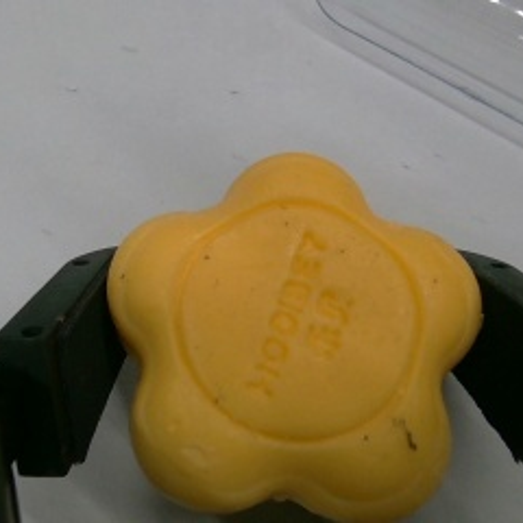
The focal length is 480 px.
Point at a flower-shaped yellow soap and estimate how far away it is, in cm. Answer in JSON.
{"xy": [295, 306], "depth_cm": 6.5}
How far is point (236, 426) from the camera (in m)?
0.072
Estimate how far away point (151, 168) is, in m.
0.126
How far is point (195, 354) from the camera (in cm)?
7.5
